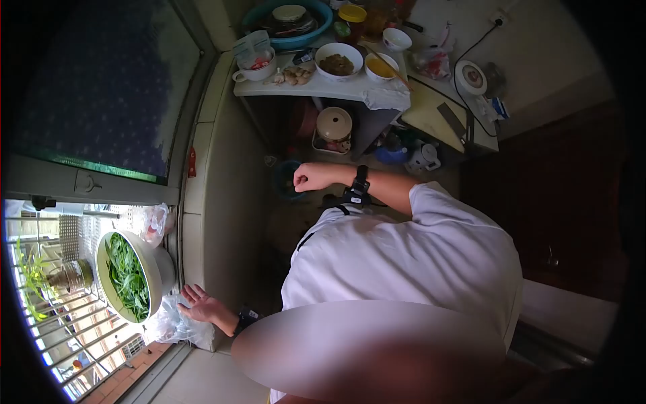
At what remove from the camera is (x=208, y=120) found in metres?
0.55

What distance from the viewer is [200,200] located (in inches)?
21.28

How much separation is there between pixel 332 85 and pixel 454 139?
1.799ft

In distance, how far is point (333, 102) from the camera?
1.29 m

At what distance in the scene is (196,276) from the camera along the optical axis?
1.737 ft

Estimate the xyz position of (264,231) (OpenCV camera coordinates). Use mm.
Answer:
(-351, 166, 1290)

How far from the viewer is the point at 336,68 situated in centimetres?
53.9

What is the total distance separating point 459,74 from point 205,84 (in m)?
1.03

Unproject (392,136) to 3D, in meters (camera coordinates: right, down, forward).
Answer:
(0.440, -0.422, 1.149)

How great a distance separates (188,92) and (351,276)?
2.170ft

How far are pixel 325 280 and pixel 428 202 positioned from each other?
20.5 centimetres

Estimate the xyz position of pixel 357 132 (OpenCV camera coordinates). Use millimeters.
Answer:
(242, -460, 1233)

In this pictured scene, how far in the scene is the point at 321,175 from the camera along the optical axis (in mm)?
466

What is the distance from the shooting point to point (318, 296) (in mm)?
298

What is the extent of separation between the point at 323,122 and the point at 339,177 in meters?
0.85

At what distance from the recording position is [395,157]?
4.156 feet

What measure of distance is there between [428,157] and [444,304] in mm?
1185

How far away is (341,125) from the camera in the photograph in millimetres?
1146
